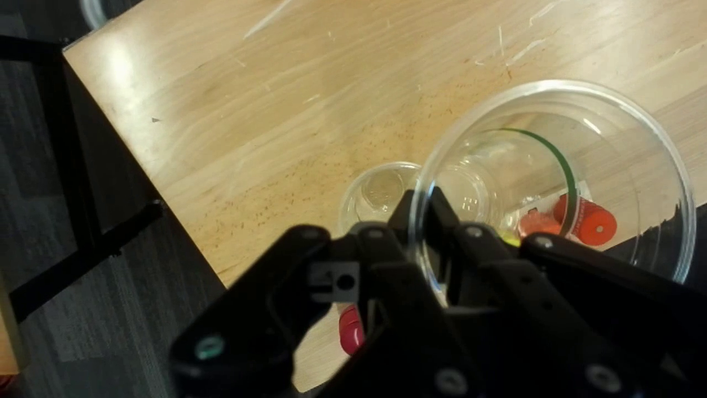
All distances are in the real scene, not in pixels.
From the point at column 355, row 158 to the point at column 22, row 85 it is 1282 millimetres.
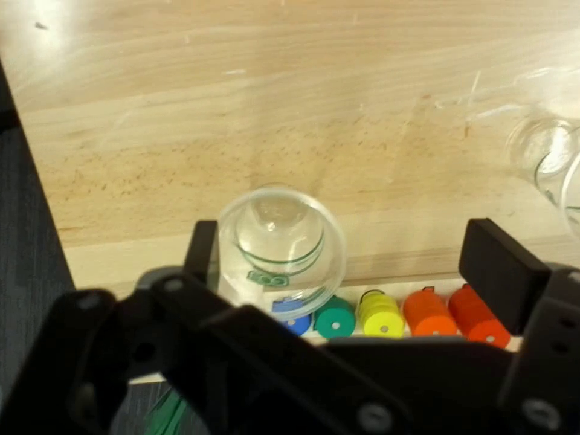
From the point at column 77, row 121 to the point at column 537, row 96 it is 386 millimetres.
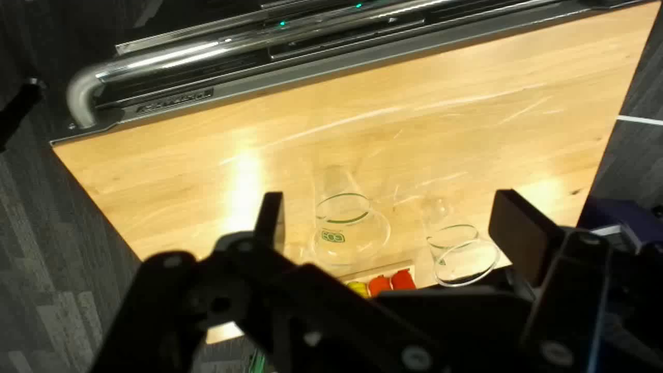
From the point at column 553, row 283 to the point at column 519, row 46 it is 417 millimetres.
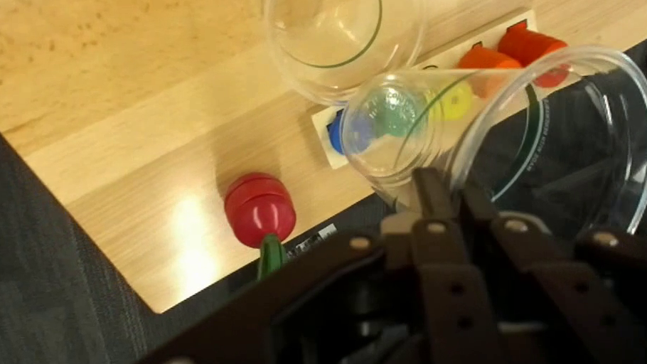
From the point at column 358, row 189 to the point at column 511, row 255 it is 351 millimetres.
